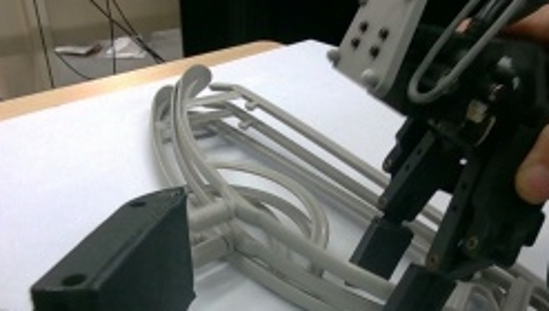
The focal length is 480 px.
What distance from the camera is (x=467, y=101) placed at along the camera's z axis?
7.24 inches

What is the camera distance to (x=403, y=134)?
245 millimetres

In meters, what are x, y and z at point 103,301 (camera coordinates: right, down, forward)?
(-0.023, 0.020, 0.068)

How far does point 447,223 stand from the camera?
19.0 centimetres

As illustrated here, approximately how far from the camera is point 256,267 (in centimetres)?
29.1

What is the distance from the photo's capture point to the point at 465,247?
180 millimetres

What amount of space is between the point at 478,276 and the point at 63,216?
0.910ft

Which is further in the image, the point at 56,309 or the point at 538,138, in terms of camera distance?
the point at 538,138

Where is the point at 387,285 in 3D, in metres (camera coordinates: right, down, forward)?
(0.059, 0.068, 0.243)

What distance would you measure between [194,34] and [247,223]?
1.44 meters

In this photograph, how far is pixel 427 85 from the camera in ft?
0.60

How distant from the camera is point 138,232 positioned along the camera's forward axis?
81mm

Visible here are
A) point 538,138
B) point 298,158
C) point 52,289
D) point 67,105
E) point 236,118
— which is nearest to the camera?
point 52,289

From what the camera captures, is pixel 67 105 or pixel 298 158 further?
pixel 67 105

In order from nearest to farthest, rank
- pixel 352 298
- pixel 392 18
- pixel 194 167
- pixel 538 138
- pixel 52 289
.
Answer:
1. pixel 52 289
2. pixel 538 138
3. pixel 392 18
4. pixel 352 298
5. pixel 194 167

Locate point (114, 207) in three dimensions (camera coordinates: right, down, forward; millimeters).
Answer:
(-113, 38, 359)

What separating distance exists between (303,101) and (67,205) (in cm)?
27.4

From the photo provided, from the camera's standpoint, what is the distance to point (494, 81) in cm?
17.6

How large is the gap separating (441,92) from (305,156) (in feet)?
0.77

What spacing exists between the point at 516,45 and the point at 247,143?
293 millimetres

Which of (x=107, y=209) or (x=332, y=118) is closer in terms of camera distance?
(x=107, y=209)

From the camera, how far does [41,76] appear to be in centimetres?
175.2

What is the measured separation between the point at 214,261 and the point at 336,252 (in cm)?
8.0
